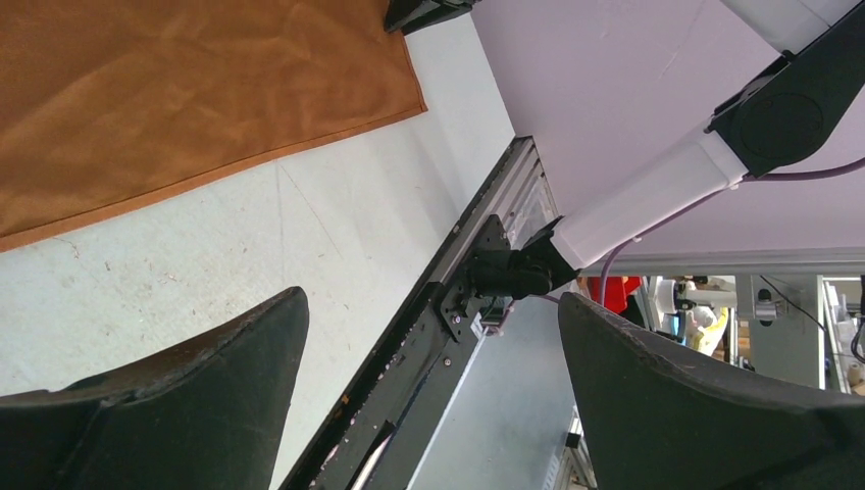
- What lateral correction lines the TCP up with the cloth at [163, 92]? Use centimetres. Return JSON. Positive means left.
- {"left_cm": 18.9}
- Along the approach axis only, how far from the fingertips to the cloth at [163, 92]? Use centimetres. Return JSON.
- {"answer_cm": 19.8}
